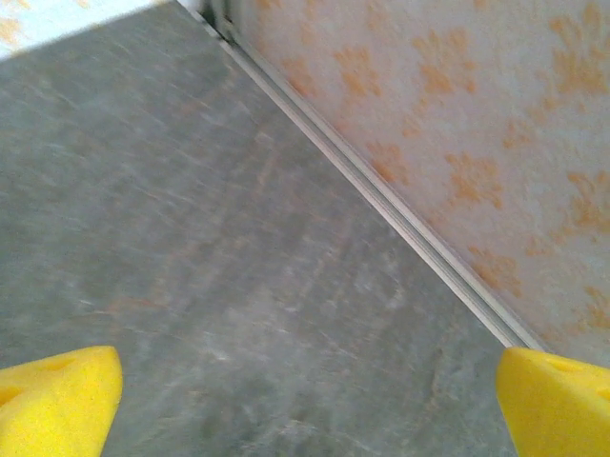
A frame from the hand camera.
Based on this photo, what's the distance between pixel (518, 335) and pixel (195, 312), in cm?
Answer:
That's roughly 26.7 centimeters.
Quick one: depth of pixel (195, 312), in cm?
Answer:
It's 26.3 centimeters away.
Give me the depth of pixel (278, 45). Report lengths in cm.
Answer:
40.6 centimeters or so.
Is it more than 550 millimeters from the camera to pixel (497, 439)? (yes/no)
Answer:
No
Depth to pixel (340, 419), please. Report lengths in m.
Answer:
Roughly 0.246 meters from the viewpoint.
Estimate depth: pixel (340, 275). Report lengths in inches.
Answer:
Roughly 11.4 inches from the viewpoint.
